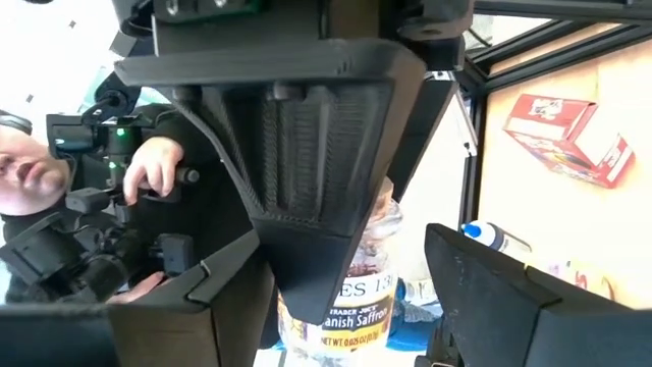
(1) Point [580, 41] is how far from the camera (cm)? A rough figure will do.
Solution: I'd say 41 centimeters.
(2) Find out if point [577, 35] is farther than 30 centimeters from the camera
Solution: Yep
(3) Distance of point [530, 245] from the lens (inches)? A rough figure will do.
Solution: About 15 inches.
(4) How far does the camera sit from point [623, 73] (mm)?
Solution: Around 380 millimeters.
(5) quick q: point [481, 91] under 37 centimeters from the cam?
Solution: Nope
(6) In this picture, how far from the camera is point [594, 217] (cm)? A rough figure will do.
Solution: Approximately 35 centimeters.
